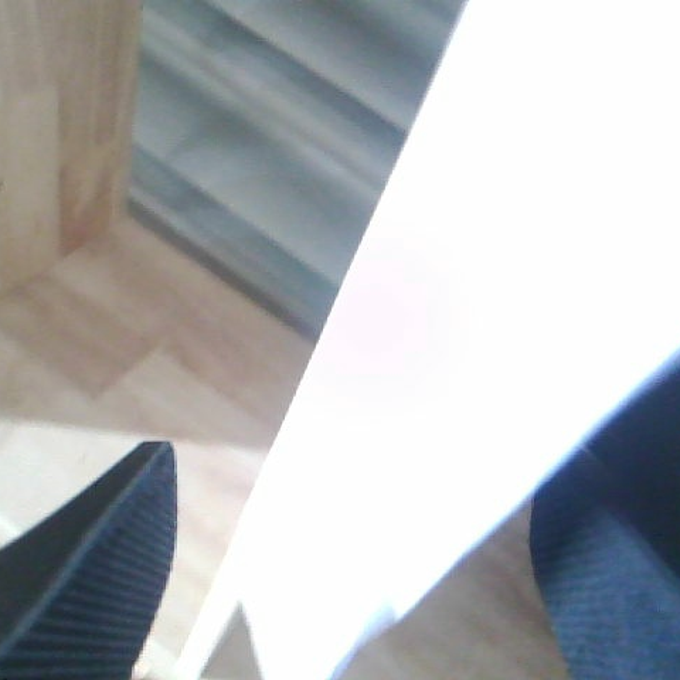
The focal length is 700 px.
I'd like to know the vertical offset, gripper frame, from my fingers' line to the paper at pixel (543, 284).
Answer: 4.6 cm up
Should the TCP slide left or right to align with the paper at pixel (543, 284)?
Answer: Right
